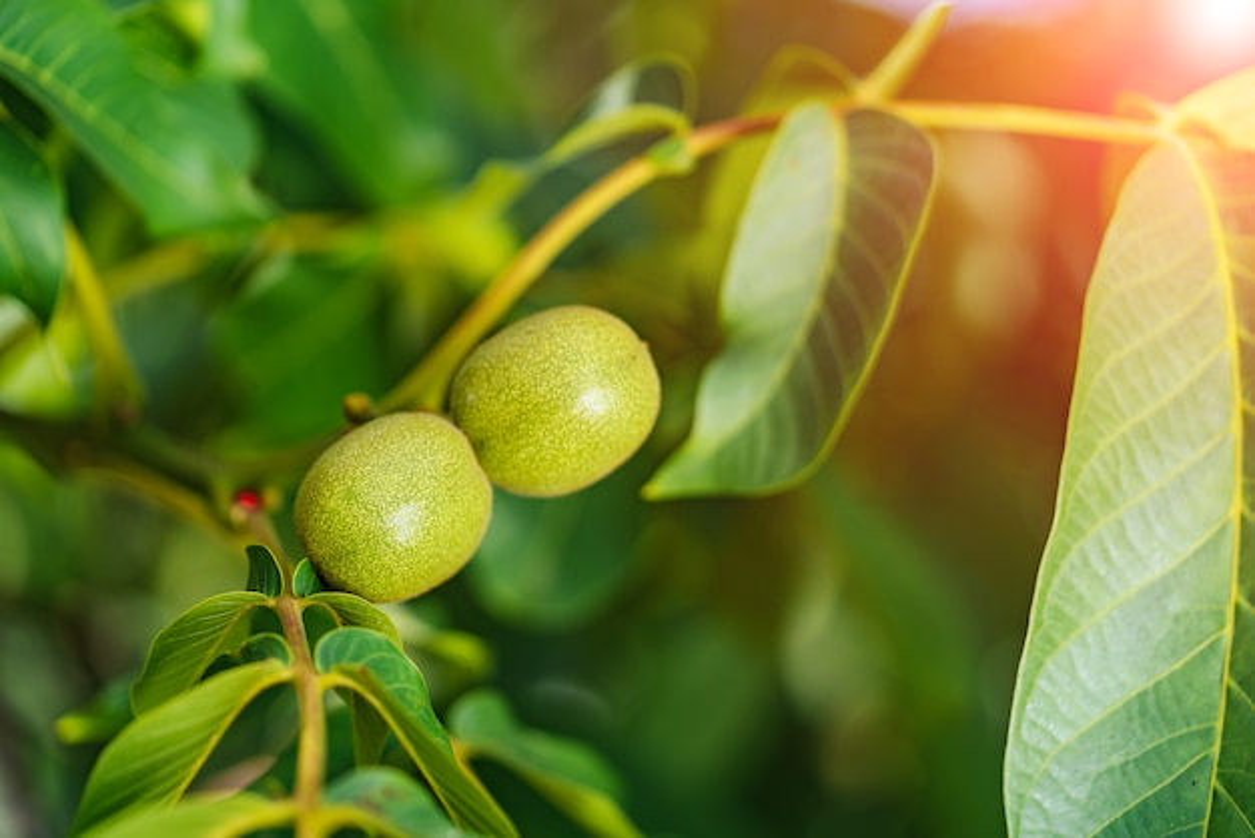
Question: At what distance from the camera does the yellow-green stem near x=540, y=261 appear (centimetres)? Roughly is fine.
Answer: Somewhere near 50 centimetres.

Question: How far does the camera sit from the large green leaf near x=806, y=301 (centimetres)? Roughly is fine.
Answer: 48 centimetres, roughly.

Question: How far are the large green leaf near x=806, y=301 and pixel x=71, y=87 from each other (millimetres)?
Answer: I'd say 170 millimetres.

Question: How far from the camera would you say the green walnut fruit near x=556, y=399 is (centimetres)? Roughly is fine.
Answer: I'd say 43 centimetres.

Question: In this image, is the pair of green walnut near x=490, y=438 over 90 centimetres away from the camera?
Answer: No

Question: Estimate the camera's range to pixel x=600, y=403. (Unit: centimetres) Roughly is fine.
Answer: Close to 43 centimetres.

